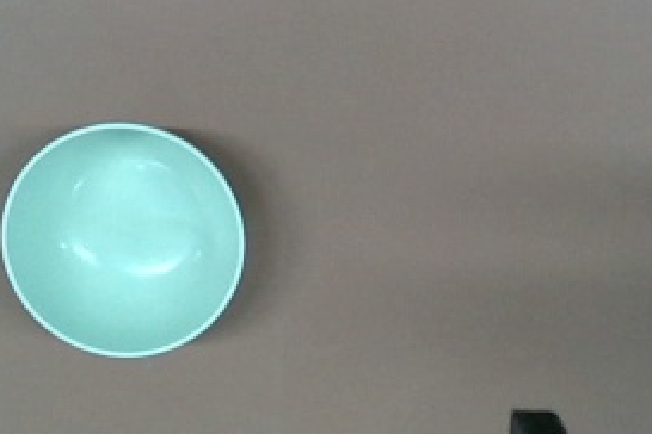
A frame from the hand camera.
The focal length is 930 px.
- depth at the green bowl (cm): 56.1
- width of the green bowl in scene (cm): 13.6
